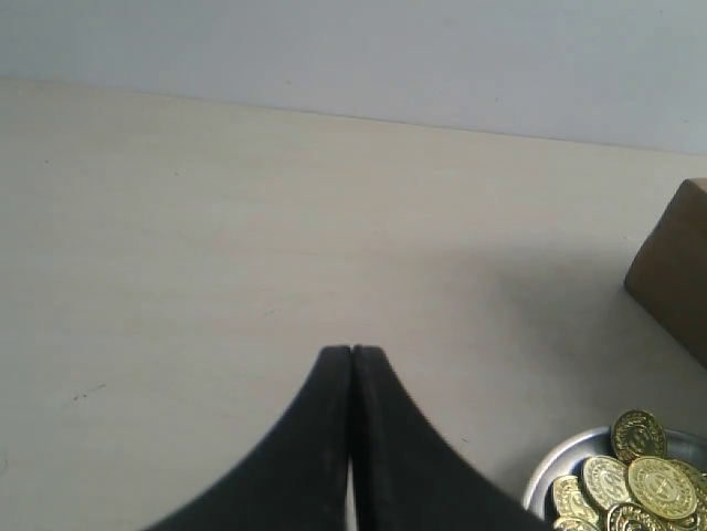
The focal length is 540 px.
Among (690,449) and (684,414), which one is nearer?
(690,449)

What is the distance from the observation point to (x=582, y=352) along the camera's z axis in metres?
0.378

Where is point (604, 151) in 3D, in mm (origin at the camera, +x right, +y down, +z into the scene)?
(310, -110, 672)

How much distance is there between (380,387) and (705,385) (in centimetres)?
36.6

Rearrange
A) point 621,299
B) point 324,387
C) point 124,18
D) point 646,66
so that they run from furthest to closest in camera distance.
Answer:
point 646,66
point 124,18
point 621,299
point 324,387

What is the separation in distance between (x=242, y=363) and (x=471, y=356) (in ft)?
0.487

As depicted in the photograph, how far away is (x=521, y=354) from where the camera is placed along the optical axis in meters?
0.369

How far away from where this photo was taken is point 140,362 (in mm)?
323

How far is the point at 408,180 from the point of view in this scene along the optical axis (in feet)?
1.785

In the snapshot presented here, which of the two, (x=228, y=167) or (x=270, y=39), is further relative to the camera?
(x=270, y=39)

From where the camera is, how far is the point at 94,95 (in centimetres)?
60.8

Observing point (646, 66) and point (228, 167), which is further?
point (646, 66)

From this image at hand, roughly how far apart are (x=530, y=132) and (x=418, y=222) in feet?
0.895

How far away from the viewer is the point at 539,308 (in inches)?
16.18

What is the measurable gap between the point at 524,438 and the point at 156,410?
207 mm

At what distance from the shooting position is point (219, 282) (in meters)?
0.387

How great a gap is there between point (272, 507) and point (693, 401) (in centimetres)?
38.0

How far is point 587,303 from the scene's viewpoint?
423 millimetres

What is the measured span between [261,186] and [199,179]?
0.056 m

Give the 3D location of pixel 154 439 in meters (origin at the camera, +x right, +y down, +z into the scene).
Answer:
(-0.102, 0.103, 0.285)

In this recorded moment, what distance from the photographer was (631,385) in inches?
14.19

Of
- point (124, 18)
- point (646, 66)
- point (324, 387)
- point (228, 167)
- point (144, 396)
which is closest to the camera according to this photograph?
point (324, 387)

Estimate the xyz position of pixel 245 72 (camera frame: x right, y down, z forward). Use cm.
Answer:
(-11.9, -19.0, 61.5)
